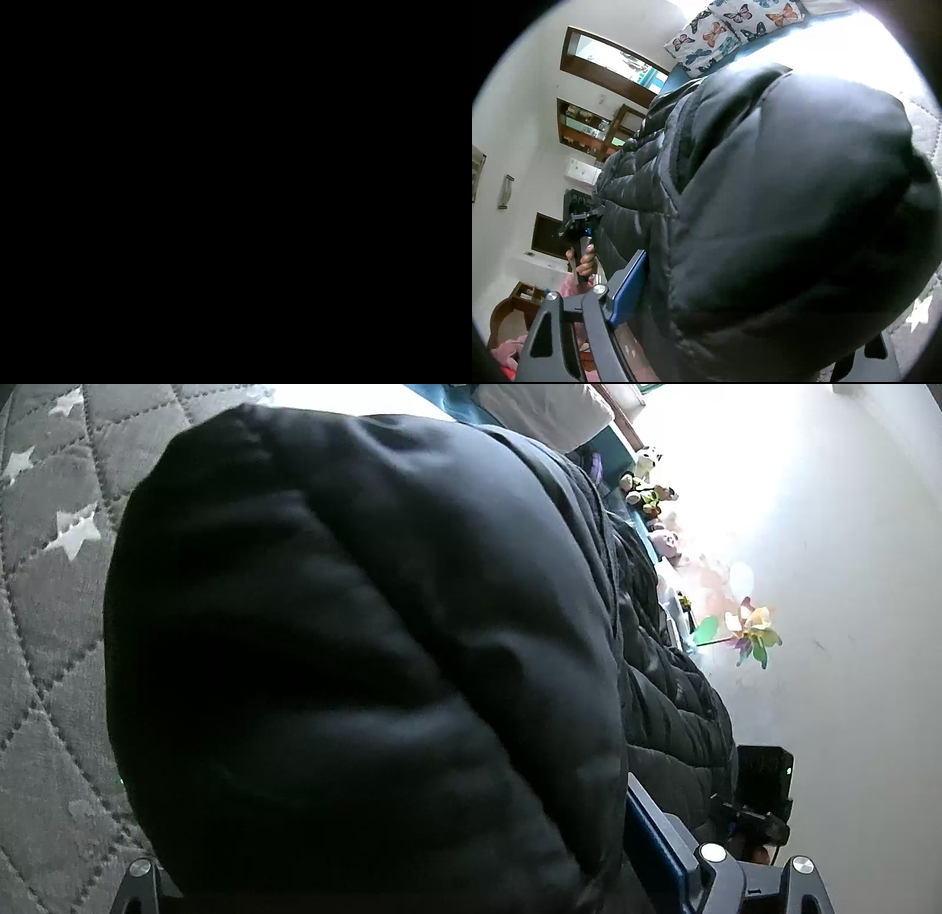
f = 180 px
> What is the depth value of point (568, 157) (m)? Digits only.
3.42
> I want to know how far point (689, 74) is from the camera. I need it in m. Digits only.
1.36
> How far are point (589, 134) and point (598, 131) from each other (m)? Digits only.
0.29
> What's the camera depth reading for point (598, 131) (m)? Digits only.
3.09
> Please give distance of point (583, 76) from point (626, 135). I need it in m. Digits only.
1.50
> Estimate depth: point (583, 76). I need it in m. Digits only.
1.71
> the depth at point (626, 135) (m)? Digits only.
3.07
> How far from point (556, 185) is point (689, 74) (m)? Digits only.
3.99
